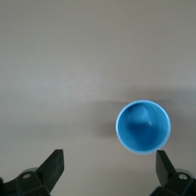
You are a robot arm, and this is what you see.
Going 0.3 m along the direction the fingers point: short of the cup at x=143, y=126 still?
[A] No
[B] Yes
[A] No
Before grasping the cup at x=143, y=126, does the gripper need to go left?
[A] Yes
[B] No
[B] No
